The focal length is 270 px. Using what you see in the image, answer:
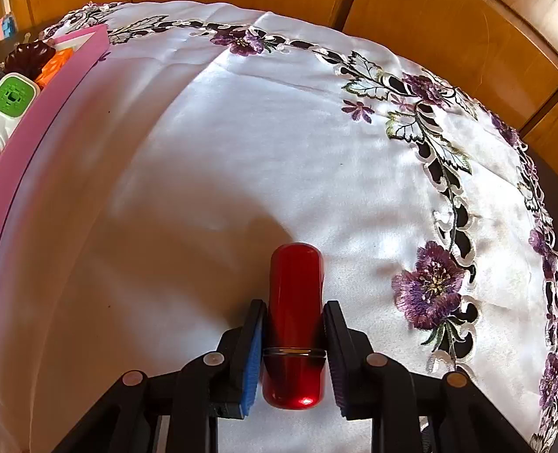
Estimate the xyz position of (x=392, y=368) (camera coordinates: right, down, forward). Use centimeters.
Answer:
(3.5, 4.5, 7.1)

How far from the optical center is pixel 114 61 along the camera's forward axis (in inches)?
7.41

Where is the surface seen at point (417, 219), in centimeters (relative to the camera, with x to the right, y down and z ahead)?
(9.3, -0.5, 16.6)

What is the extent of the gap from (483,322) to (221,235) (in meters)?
0.180

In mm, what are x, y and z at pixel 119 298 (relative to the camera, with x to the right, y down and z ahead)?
(-78, 34, 112)

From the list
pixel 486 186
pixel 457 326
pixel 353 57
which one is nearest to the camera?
pixel 457 326

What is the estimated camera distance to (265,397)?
9.7cm

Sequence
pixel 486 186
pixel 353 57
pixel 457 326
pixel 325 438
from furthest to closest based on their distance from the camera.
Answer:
pixel 353 57, pixel 486 186, pixel 457 326, pixel 325 438

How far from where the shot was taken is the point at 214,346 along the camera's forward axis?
11.2 centimetres

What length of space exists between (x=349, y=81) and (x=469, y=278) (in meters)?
0.199

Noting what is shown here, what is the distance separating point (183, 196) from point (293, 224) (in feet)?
0.207

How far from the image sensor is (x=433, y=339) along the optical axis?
12.9 cm

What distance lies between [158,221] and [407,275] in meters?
0.144

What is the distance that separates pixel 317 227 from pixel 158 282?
0.089 metres

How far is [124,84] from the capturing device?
0.175 meters

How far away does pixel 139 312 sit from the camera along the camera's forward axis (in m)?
0.111

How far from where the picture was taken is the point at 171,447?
0.139 ft

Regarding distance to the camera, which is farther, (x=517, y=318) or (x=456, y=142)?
(x=456, y=142)

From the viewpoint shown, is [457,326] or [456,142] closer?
[457,326]

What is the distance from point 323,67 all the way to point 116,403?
282 millimetres

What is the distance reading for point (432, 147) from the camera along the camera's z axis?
0.670 feet

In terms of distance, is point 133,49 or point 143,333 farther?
point 133,49

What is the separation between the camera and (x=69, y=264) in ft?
0.366
